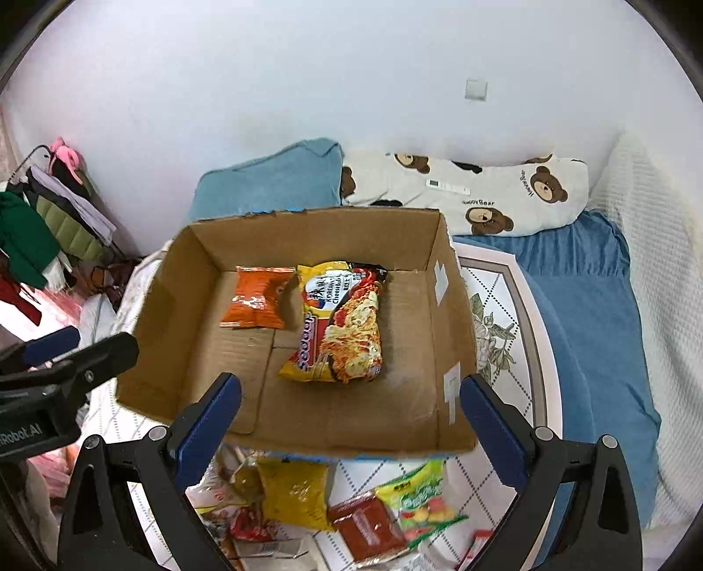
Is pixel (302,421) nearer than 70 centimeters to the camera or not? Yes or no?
yes
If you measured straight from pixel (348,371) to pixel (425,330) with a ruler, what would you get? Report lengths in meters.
0.112
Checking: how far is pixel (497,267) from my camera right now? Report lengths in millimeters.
380
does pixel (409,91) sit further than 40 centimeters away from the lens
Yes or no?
yes
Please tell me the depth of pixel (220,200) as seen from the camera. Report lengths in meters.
0.950
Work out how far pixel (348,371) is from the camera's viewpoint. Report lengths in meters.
0.270
